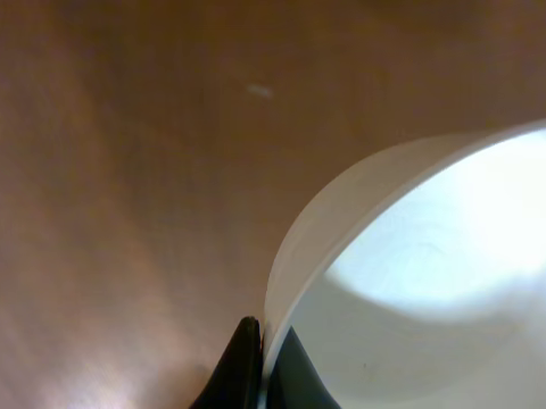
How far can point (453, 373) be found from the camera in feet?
0.456

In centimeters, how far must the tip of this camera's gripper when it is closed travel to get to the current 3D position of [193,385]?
21.2

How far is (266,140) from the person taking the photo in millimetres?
241

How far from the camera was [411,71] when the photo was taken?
255 millimetres

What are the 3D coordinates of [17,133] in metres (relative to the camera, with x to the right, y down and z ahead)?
(-0.144, -0.040, 0.205)

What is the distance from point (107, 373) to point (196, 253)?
4.15 inches

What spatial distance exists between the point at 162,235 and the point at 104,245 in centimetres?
3.6

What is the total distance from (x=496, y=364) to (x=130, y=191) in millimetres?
206

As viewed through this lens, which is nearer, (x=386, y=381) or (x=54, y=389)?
(x=386, y=381)

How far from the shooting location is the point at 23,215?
0.216 metres

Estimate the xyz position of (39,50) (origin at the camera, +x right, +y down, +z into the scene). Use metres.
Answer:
(-0.128, -0.084, 0.199)

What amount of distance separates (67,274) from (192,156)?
0.109m

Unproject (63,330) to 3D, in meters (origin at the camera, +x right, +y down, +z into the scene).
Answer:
(-0.138, 0.082, 0.238)

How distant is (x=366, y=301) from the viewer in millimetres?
135

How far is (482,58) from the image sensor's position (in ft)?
0.873

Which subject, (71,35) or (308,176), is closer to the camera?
(71,35)

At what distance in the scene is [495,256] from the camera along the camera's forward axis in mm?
134

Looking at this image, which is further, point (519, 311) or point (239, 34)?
point (239, 34)

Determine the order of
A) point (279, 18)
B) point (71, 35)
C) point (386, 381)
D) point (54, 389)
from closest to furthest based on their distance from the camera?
point (386, 381), point (71, 35), point (279, 18), point (54, 389)

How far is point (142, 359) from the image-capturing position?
257 mm

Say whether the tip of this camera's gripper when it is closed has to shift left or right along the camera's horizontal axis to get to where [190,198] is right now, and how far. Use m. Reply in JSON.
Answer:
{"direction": "left", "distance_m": 0.051}

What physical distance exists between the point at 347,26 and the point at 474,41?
0.323 feet

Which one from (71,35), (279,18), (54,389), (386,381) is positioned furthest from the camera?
(54,389)

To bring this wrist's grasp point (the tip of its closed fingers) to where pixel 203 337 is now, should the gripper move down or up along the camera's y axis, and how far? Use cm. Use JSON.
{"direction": "down", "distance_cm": 6.2}

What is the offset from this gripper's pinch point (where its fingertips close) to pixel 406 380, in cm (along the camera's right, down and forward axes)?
(5.2, 3.2, 4.2)

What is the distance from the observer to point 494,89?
0.274m

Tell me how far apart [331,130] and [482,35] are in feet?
0.428
